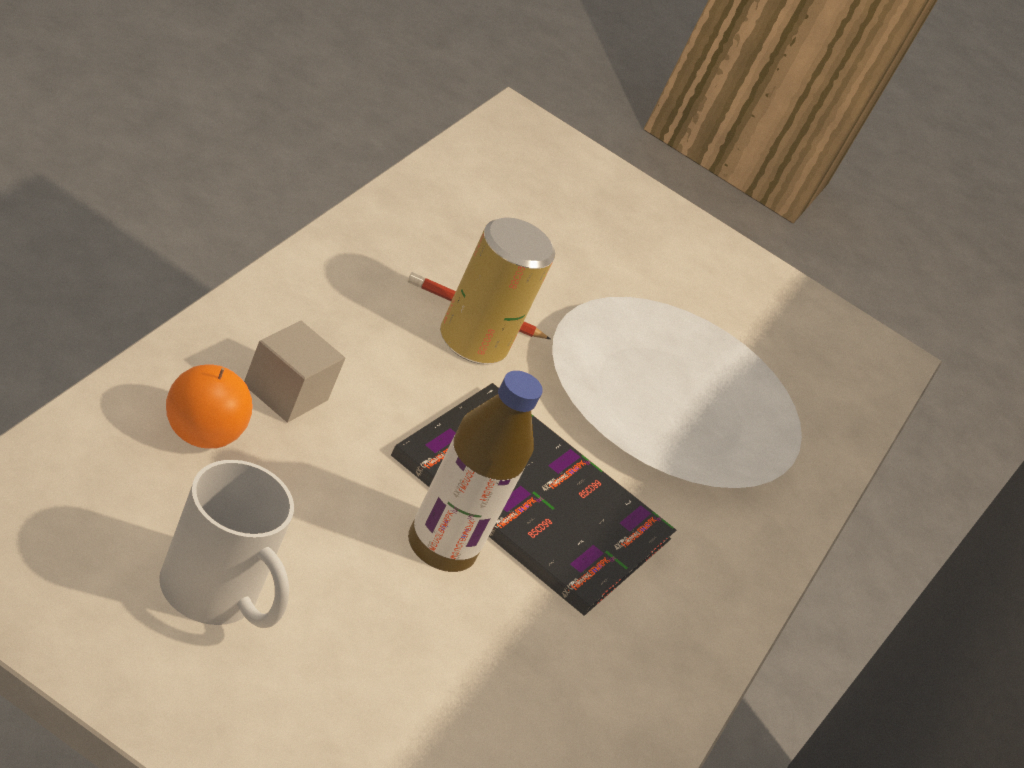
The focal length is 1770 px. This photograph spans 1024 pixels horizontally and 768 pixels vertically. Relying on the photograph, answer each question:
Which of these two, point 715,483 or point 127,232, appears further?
point 127,232

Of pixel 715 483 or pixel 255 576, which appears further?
pixel 715 483

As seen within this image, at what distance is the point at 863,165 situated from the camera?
3.531m

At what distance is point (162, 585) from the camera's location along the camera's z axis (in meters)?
1.258

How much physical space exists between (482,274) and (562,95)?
5.972 feet

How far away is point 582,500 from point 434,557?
0.546 ft

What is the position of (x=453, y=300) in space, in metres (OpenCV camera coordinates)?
(-0.052, -0.074, 1.572)

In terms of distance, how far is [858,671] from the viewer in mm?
2416

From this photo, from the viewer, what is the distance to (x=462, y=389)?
5.083ft

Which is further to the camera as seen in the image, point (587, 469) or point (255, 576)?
point (587, 469)

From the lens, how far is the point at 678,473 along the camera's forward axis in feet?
5.059

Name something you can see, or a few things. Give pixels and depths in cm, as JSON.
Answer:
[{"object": "bottle", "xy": [476, 476], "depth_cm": 131.4}, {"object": "plate", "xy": [677, 392], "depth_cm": 165.6}]

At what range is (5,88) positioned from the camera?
8.776ft

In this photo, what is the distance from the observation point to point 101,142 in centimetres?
266.4

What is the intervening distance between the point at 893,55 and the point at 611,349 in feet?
5.151

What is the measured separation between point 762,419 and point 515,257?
0.313m

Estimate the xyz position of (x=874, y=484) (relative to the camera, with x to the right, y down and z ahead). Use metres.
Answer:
(0.562, 0.156, 2.749)

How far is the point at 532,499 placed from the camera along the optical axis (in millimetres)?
1458
